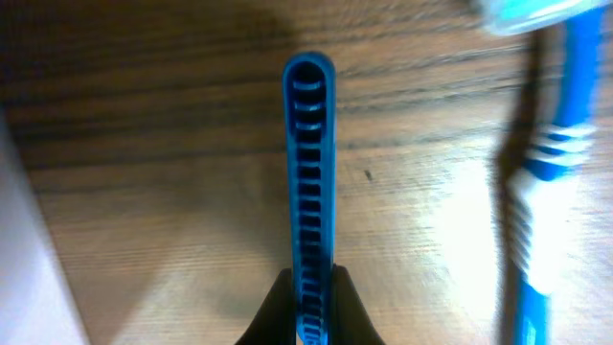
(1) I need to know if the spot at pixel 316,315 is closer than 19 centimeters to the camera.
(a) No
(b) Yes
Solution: b
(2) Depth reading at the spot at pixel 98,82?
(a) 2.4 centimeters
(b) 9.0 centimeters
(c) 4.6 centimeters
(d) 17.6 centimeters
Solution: b
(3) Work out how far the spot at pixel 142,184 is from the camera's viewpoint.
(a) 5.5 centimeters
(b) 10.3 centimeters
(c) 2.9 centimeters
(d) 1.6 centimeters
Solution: b
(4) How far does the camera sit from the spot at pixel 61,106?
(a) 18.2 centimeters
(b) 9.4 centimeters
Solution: b
